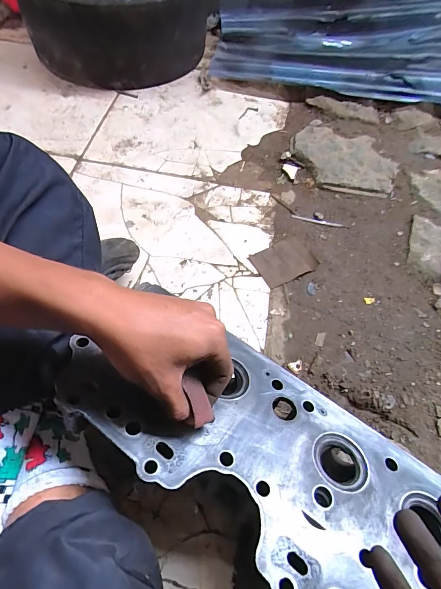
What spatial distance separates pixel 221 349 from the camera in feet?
0.919

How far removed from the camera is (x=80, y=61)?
0.762m

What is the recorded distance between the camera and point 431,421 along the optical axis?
0.448 meters

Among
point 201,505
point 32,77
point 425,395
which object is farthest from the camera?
point 32,77

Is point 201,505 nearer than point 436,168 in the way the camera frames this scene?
Yes

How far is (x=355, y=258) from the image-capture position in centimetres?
59.8

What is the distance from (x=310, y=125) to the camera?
76.3cm

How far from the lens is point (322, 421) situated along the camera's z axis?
340 mm

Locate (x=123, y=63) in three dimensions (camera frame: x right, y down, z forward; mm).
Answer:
(-211, -498, 758)

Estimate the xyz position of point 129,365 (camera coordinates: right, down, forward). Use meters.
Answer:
(-0.066, 0.052, 0.257)

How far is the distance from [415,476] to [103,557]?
10.73 inches

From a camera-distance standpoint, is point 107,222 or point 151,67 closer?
point 107,222

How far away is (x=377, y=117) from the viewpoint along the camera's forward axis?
0.778 m

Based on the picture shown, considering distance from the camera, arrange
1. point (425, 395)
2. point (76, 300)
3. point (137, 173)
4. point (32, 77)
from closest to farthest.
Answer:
point (76, 300)
point (425, 395)
point (137, 173)
point (32, 77)

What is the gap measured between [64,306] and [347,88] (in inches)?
32.17

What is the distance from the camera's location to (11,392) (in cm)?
32.7

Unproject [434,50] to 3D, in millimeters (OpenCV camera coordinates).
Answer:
(472, -538, 775)

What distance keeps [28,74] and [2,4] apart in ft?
1.227

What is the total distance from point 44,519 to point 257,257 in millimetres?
445

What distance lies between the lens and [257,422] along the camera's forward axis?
12.76 inches

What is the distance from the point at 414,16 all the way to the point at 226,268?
765 mm

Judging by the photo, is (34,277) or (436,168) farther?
(436,168)

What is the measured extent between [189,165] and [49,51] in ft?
1.379
